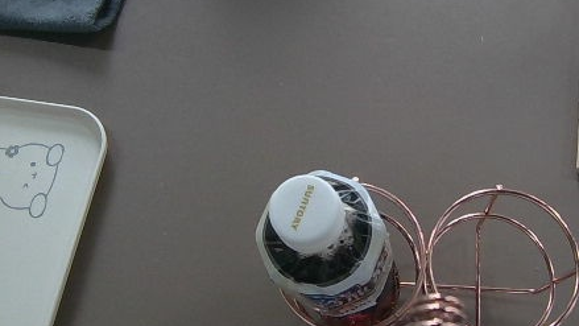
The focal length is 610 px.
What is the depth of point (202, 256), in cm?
45.9
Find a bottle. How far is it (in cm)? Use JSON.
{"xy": [321, 235], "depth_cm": 27.6}
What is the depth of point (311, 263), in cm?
28.6
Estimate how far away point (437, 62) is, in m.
0.531
